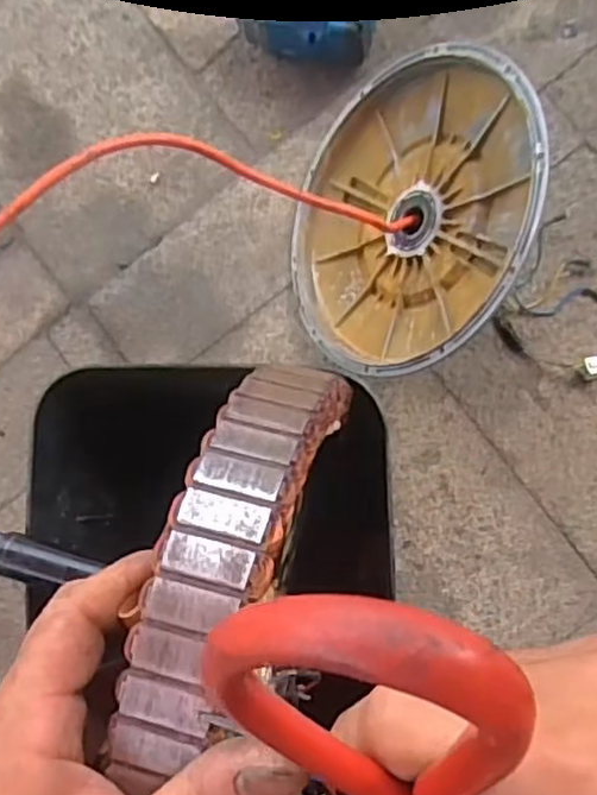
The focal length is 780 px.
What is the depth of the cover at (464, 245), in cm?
55.9
